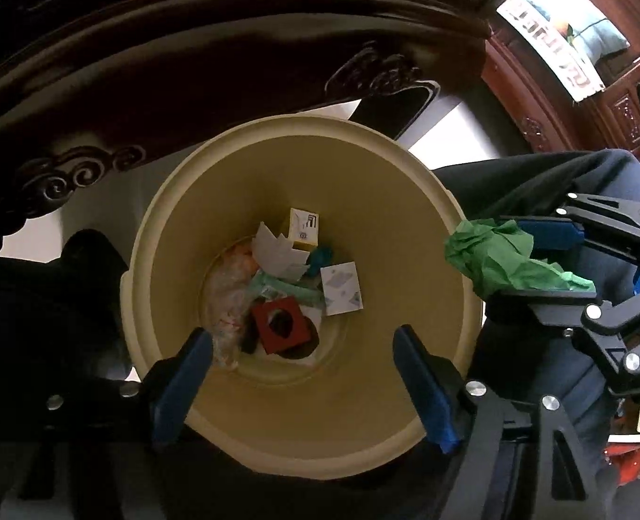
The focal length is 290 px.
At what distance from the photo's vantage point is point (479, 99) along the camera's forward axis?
0.62 meters

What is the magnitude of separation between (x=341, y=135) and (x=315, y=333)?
0.27m

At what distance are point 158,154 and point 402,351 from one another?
19.9cm

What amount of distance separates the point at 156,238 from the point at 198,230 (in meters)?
0.08

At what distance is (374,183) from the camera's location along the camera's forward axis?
28.5 centimetres

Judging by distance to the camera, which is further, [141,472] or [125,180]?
[125,180]

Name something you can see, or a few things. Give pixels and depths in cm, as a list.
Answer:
- dark carved wooden table (207, 59): 13.7 cm
- white box (304, 226): 36.1 cm
- paper (499, 257): 10.9 cm
- white card (342, 289): 42.3 cm
- yellow bin (396, 204): 29.4 cm

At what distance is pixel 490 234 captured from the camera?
0.12 meters

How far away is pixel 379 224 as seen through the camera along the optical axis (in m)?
0.34

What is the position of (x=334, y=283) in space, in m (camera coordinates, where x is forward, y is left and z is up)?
(0.423, -0.022, -0.034)

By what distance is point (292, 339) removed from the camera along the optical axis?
1.236 ft

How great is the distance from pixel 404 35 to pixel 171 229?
10.33 inches

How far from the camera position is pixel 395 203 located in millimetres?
294

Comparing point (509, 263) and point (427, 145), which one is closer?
point (509, 263)

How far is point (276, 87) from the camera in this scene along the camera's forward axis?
0.626 ft

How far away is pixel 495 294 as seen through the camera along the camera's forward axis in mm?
104

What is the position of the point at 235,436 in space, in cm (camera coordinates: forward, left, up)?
(16.1, 5.4, -11.8)

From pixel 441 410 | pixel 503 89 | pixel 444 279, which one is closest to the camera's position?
pixel 441 410
